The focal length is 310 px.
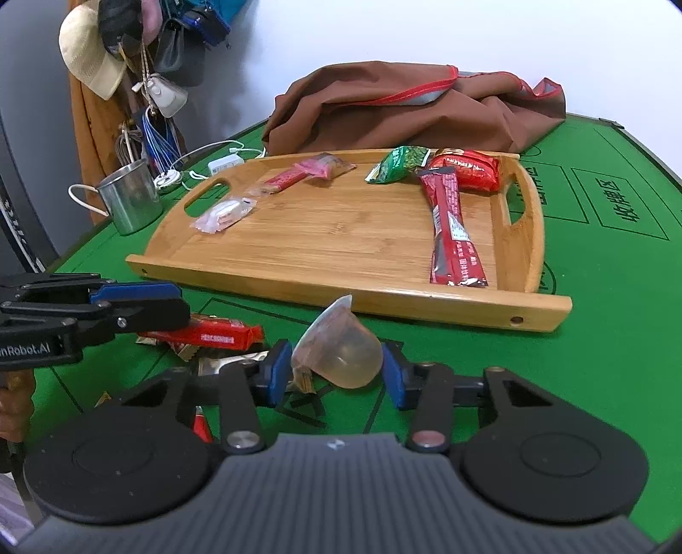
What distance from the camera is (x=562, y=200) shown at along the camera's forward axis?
27.5 cm

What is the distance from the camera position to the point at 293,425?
152 millimetres

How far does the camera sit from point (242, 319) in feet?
0.733

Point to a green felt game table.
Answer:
(597, 341)

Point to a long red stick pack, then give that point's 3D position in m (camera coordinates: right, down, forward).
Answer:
[452,230], at (0.081, -0.029, 0.212)

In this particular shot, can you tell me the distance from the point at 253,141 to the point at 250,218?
0.445 meters

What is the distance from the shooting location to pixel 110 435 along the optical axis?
0.047 meters

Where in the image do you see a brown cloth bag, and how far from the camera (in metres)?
[409, 107], 0.354 metres

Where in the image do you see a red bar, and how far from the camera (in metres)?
[213,337], 0.179 metres

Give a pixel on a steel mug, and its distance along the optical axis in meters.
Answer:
(128,200), 0.382 meters

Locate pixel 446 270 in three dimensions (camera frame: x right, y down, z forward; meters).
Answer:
(0.071, -0.001, 0.197)

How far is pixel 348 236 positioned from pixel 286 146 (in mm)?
237

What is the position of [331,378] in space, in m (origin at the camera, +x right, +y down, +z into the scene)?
(-0.002, 0.051, 0.146)

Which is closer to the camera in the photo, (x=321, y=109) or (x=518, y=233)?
(x=518, y=233)

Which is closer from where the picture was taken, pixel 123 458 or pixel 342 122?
pixel 123 458

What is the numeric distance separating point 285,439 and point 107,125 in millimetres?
1091

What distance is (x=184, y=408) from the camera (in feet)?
0.233

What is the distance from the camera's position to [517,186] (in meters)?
0.293

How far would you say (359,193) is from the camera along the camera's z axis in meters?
0.327

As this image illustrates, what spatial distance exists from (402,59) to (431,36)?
10.6 cm

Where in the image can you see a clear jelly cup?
[345, 358]

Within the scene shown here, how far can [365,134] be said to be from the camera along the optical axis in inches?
15.47
